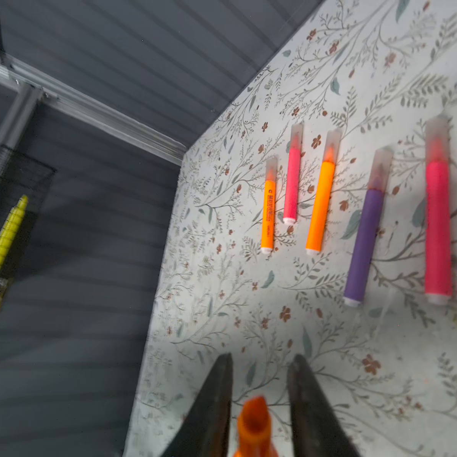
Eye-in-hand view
Determine the axial distance between the fingertips and the red pen located at <438, 275>. Answer in millimetres. Answer: 77
Should the TCP slide left or right to align with the purple pen located at <357, 278>? Answer: right
Tell me the sideways offset of the translucent pink pen cap located at <382, 156> relative to the end effector. Answer in millimetres. Positive means left. Answer: -113
quick check: the red pen located at <438, 275> left or right of the tool tip Answer: right
Is the orange pen located at <314, 243> left or right of the gripper, and by how much in millimetres? Positive means left. Answer: -58
Along the approach axis only, how far from the fingertips to the purple pen located at <357, 278> in millimetres? Answer: 114
